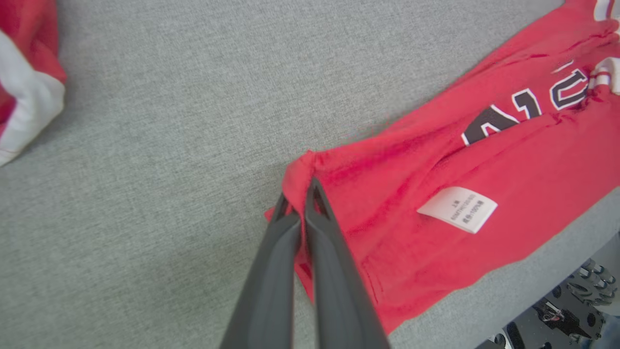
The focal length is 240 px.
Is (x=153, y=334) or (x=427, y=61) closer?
(x=153, y=334)

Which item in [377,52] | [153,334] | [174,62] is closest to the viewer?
[153,334]

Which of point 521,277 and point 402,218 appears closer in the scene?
point 402,218

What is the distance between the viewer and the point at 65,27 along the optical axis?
5.49 inches

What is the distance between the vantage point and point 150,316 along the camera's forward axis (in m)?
0.124

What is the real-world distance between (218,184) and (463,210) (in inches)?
5.62

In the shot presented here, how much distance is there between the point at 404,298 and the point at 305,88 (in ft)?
0.489

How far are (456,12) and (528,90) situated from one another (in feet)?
0.281

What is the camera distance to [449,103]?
166mm

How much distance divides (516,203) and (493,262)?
0.049m

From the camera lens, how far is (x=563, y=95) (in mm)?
192

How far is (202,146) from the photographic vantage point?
0.139 meters

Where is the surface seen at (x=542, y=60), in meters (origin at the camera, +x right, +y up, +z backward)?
(0.197, 0.092, -0.191)

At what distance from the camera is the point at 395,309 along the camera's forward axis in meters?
0.150

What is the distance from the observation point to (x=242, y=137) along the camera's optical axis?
143mm

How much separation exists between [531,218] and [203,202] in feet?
0.775

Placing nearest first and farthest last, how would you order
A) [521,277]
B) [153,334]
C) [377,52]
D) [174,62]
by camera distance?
[153,334] → [174,62] → [377,52] → [521,277]

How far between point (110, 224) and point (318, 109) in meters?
0.136

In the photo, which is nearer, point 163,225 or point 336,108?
point 163,225

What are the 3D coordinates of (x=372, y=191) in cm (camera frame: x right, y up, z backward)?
(3.9, -1.4, -14.8)

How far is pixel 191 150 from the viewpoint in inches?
5.44

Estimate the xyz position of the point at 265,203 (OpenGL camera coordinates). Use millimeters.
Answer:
(-26, -21, -140)

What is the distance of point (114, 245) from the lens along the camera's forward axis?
0.126 meters
